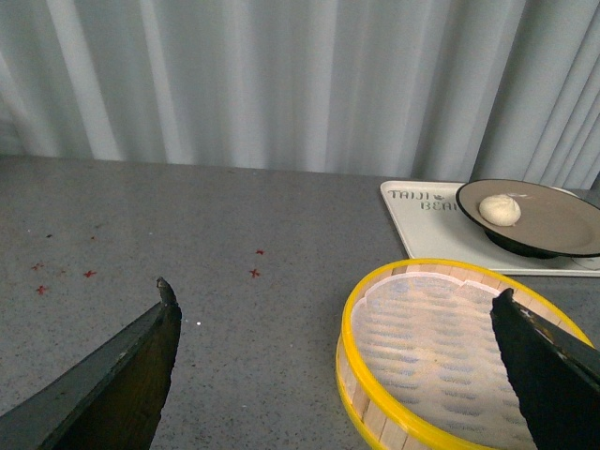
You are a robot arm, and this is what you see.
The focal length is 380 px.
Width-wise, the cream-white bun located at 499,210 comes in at 6 cm.
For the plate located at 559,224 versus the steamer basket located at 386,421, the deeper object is the plate.
